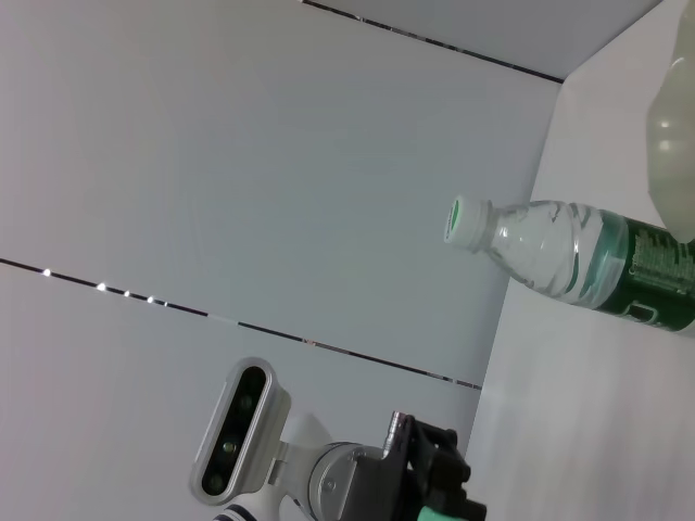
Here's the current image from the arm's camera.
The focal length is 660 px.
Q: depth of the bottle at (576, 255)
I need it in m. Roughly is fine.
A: 0.38 m
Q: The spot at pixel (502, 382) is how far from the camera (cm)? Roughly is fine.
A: 75 cm
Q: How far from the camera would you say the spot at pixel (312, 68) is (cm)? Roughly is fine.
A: 81 cm
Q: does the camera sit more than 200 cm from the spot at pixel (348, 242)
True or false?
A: False
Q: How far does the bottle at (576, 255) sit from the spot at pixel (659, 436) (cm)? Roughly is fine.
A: 15 cm
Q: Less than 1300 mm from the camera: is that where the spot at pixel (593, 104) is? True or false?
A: True
